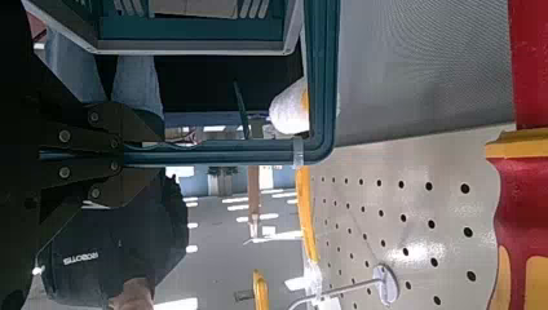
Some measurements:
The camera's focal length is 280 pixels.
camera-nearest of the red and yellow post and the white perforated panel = the red and yellow post
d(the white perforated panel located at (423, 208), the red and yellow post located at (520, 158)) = 0.15 m
